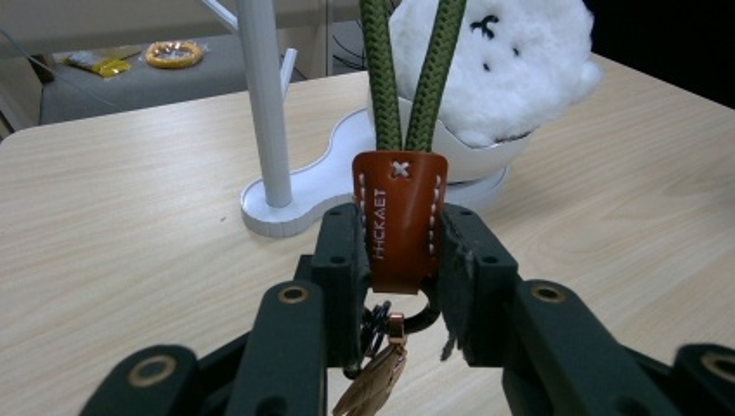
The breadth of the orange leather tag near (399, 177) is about 2.1 centimeters.
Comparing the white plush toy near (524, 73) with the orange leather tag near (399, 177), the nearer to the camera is the orange leather tag.
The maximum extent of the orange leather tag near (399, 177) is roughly 3.8 centimeters.
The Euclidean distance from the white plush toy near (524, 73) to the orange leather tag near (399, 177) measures 21.8 centimeters.
